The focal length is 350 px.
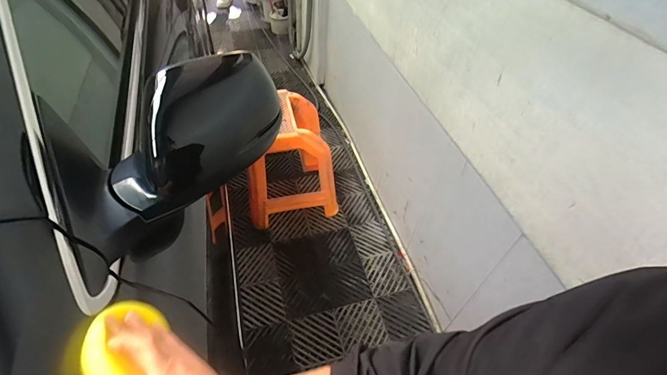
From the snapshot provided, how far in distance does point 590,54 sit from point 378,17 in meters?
1.122

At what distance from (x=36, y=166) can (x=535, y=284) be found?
1.073m

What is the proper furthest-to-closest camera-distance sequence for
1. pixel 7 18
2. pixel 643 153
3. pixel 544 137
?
pixel 544 137, pixel 643 153, pixel 7 18

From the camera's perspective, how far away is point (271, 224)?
1.791 m

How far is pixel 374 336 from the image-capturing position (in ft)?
4.812

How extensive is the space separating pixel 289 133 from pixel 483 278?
924mm

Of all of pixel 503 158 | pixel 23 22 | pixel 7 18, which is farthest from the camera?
pixel 23 22

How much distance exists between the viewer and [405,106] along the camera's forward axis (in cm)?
148.2

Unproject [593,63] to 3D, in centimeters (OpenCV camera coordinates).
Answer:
(49.8, -23.7, 67.3)

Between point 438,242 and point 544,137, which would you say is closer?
point 544,137

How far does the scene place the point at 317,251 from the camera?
5.638 feet

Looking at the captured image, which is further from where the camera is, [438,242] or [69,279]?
[438,242]

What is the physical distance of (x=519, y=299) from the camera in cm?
102.8

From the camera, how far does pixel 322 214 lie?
6.044ft

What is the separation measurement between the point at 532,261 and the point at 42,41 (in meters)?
1.975

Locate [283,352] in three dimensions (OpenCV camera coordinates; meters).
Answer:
(-0.199, 0.664, 1.406)

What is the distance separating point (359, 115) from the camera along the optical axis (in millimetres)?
2027

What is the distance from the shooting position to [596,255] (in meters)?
0.743

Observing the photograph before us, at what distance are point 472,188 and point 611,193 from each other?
1.534 feet

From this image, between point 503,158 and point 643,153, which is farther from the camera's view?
point 503,158

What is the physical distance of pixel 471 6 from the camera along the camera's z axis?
999 millimetres

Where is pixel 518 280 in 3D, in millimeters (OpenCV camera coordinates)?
(535, 268, 1014)

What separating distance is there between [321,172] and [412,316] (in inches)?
29.87
